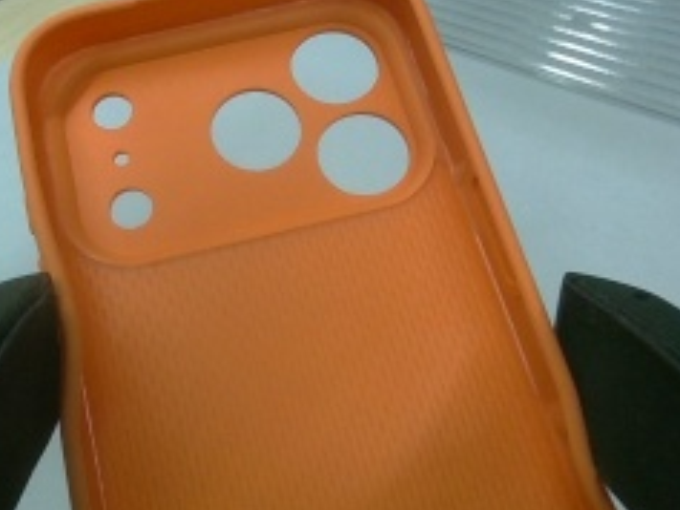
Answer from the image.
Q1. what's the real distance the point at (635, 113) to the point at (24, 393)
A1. 26.2 centimetres

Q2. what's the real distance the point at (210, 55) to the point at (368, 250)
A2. 4.4 centimetres

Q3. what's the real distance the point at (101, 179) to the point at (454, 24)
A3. 25.2 centimetres

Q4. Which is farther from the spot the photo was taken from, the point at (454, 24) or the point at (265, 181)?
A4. the point at (454, 24)

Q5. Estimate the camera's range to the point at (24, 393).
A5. 7.3 centimetres

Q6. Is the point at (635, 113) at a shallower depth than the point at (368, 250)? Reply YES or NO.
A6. NO

